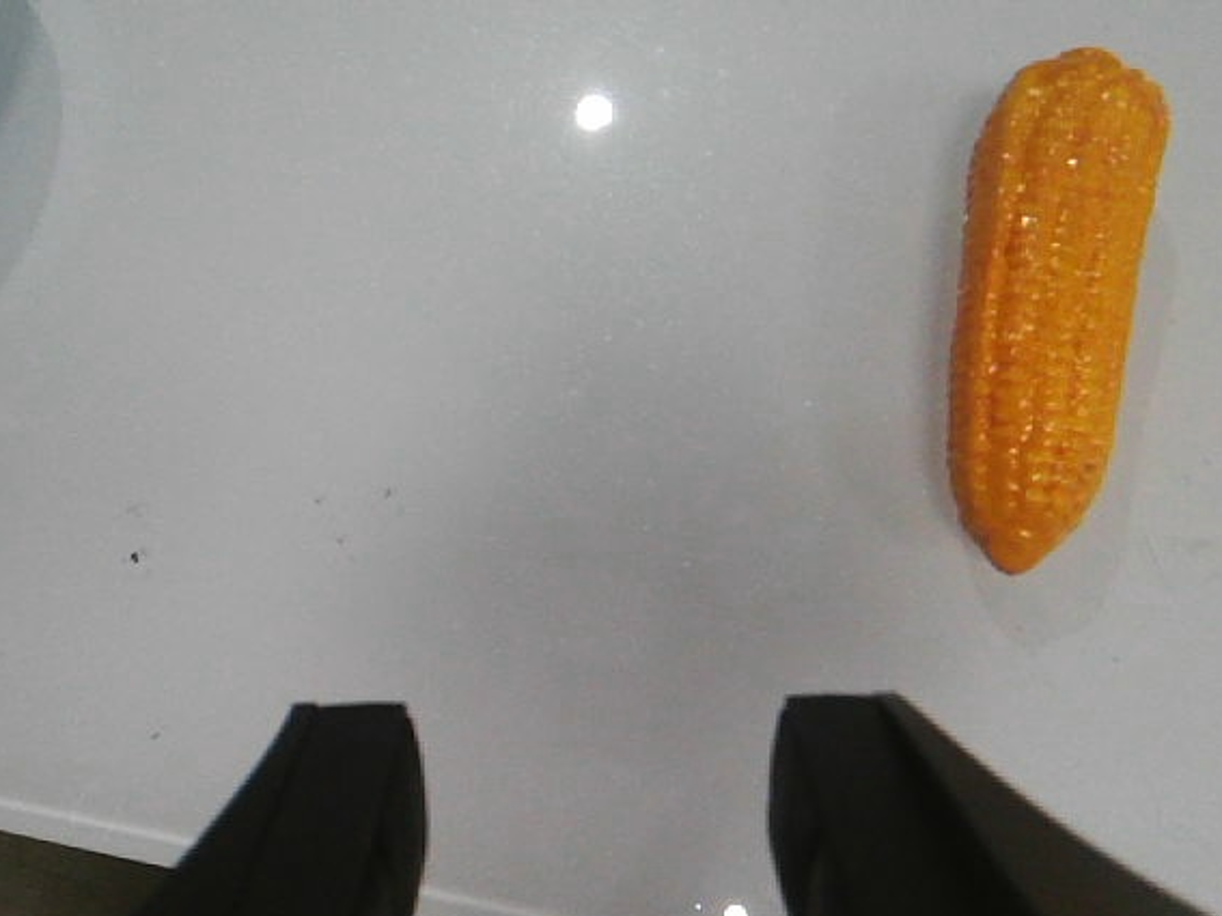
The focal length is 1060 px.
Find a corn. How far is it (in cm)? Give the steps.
Pixel: (1074, 141)
Opposite edges: (996, 565), (1087, 47)
Size in pixels = √((1087 - 996)² + (565 - 47)²) = 526 px
True size ≈ 13.4 cm
Distance from the camera = focal length · true size / size in pixels = 1060 · 13.4 / 526 = 27.0 cm
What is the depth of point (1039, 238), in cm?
26.3
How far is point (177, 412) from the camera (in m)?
0.349
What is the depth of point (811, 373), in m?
0.310
